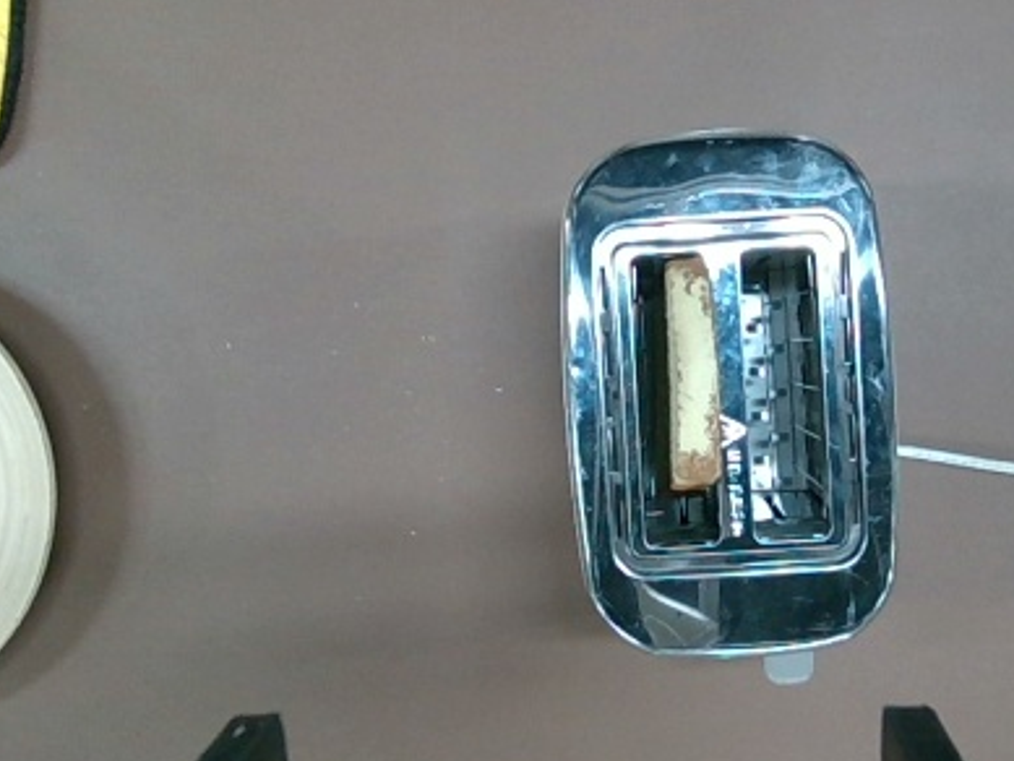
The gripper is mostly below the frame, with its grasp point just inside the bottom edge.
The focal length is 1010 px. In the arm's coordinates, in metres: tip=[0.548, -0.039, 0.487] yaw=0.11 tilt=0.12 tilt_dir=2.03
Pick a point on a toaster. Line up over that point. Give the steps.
Toaster: at (731, 397)
Going straight down, the gripper lands at: (653, 483)
Offset right in the image: about 0.038 m
Offset up in the image: about 0.042 m
Image right, in the arm's axes = (cos(yaw), sin(yaw)) = (cos(0.11), sin(0.11)) = (0.994, 0.110)
Image up, in the arm's axes = (-sin(yaw), cos(yaw)) = (-0.110, 0.994)
Move = offset right * image right + offset up * image up = 0.038 * (0.994, 0.110) + 0.042 * (-0.110, 0.994) = (0.033, 0.046) m
Goal = tip + move = (0.548, -0.039) + (0.033, 0.046) = (0.581, 0.007) m
Length of the move = sqrt(0.033^2 + 0.046^2) = 0.057 m
Lined up before the move (within 0.02 m)? 0.057 >= 0.02, so no
